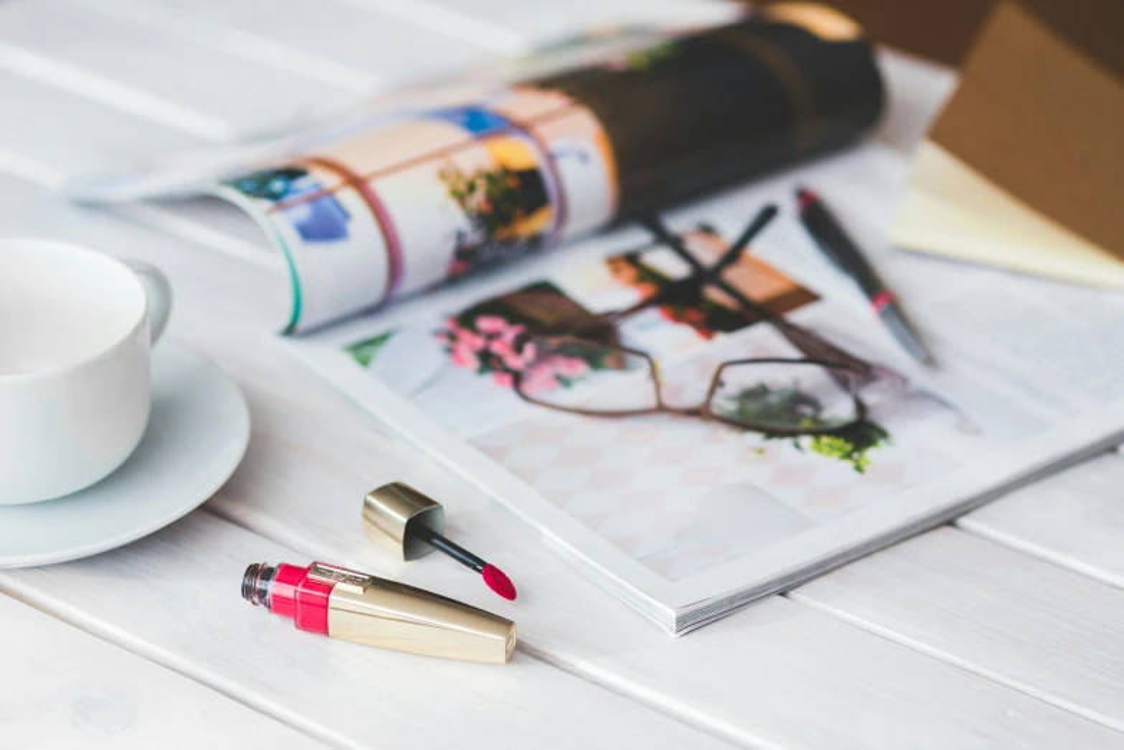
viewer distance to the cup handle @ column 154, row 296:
0.616 m
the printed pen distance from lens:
0.743 m
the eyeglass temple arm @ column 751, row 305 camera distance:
0.719 m
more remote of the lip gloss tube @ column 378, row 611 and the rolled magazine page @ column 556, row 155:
The rolled magazine page
